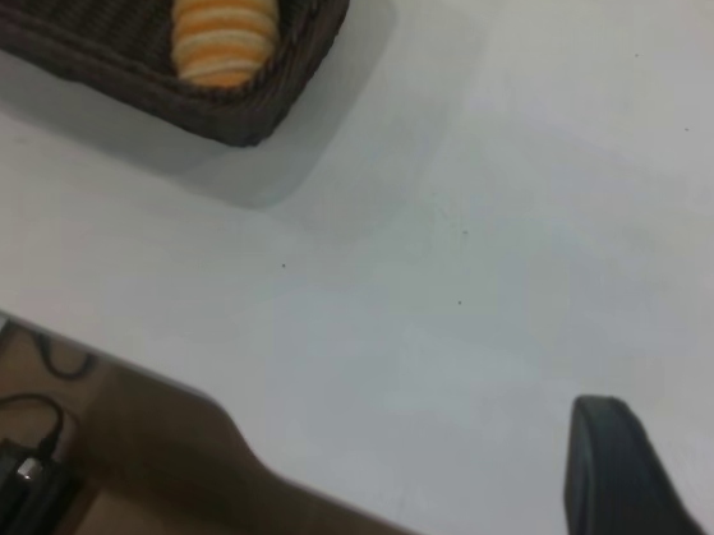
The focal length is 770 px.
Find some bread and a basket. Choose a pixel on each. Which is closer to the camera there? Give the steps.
Bread: pixel (225, 1), depth ≈ 45.9 cm
Basket: pixel (83, 12), depth ≈ 52.0 cm
Comparison: 45.9 < 52.0
Answer: bread
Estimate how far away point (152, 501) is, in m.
1.147
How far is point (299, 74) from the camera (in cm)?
45.3
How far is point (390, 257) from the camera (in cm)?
45.7
